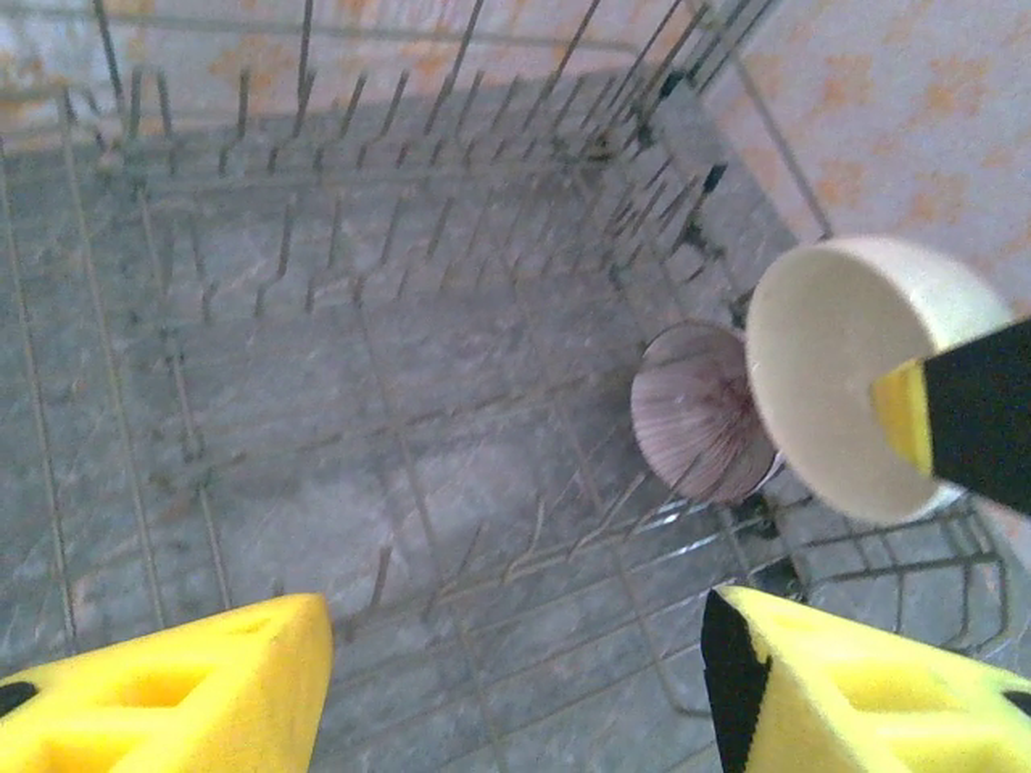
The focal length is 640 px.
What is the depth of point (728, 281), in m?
0.574
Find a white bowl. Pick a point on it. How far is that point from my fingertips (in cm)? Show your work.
Where the fingertips would meet: pixel (515, 622), depth ~ 9.4 cm
White bowl: pixel (843, 310), depth ~ 25.9 cm
Ahead = object depth - fingertip depth = 25.9 - 9.4 = 16.5 cm
Right of the fingertips ~ 13.7 cm
Down from the fingertips ~ -6.7 cm
Straight-line distance = sqrt(ahead**2 + right**2 + down**2) = sqrt(16.5**2 + 13.7**2 + (-6.7)**2) = 22.5 cm
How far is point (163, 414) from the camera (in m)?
0.362
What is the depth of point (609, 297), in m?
0.517
